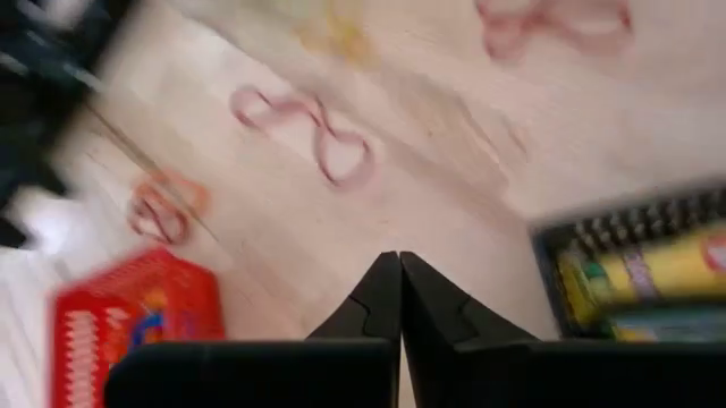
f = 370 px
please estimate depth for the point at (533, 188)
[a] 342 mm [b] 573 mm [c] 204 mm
c
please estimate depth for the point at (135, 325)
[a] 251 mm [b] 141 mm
a
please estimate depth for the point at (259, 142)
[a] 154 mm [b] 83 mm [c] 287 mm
c
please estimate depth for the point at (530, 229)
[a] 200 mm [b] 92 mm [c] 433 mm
a
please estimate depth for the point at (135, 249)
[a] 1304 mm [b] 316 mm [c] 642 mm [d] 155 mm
b
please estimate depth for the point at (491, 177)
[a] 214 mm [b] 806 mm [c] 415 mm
a
